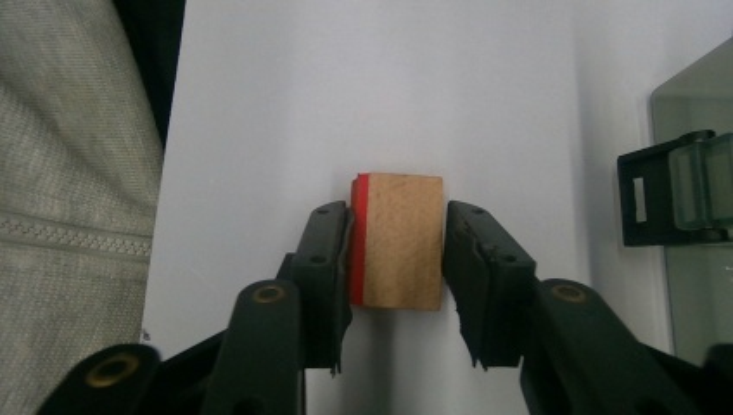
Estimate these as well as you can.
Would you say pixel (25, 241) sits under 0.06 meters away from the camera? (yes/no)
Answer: no
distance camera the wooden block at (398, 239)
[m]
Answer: 0.098 meters
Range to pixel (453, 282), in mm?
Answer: 86 millimeters
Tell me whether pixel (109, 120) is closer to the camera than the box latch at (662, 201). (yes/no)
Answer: no
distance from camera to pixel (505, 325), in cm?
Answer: 7.1 centimeters
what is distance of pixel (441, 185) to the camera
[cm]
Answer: 9.7 centimeters
